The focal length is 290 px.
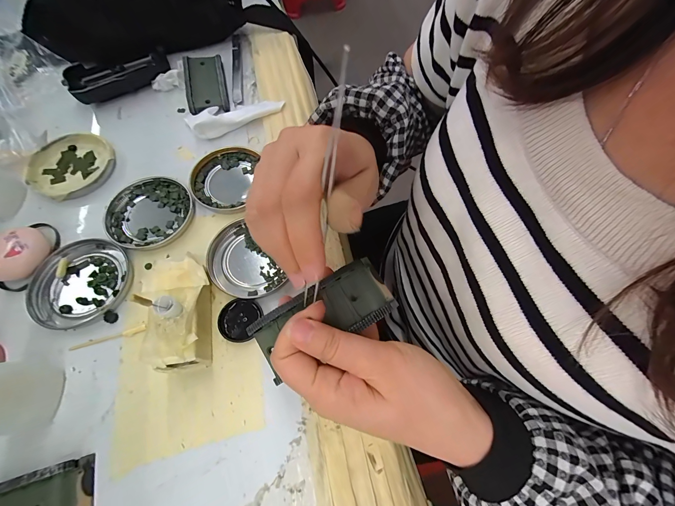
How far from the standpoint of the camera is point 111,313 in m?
0.24

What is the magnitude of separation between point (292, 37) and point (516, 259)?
435 mm

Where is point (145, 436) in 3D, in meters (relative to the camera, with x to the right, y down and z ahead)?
(-0.138, 0.131, 0.212)

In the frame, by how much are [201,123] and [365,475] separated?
352 mm

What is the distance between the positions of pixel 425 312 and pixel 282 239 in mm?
182

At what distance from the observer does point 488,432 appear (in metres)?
0.16

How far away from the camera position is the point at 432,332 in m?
0.28

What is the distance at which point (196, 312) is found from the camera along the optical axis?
22.0cm

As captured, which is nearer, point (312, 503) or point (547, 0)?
point (547, 0)

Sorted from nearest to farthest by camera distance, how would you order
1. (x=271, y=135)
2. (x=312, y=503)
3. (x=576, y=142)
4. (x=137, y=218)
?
(x=576, y=142) < (x=312, y=503) < (x=137, y=218) < (x=271, y=135)

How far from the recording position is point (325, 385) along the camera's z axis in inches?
6.47

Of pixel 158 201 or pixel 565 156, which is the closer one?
pixel 565 156

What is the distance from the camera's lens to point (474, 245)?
190mm

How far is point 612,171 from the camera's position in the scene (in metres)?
0.14

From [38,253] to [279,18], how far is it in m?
0.40

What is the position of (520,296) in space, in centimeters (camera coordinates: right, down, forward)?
(10.3, 2.5, 16.7)

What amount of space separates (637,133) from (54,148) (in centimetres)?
47.7

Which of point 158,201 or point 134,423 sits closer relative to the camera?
point 134,423

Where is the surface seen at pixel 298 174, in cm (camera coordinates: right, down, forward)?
(-1.9, -3.9, 14.6)

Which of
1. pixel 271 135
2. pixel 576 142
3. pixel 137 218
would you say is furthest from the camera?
pixel 271 135

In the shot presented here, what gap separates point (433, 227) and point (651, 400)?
0.14 m

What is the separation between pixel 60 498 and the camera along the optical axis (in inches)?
7.53

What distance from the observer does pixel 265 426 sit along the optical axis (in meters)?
0.22
